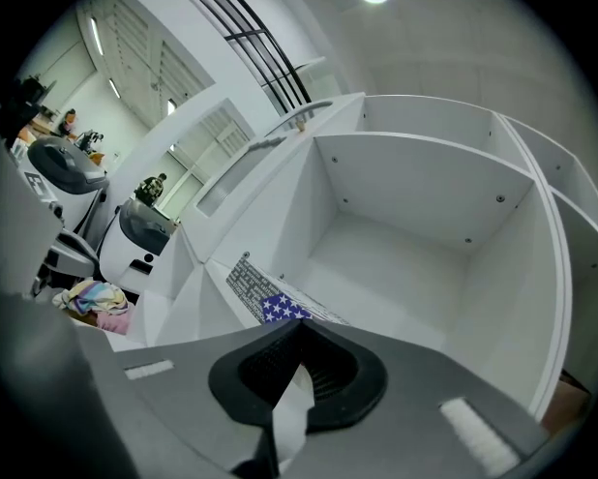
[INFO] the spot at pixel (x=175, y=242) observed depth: 37.0 centimeters
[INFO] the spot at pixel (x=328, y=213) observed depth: 40.7 centimeters
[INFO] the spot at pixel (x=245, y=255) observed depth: 24.8 centimeters
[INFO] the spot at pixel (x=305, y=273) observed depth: 38.4 centimeters
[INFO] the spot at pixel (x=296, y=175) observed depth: 27.8 centimeters
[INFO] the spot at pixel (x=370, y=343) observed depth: 6.4 centimeters
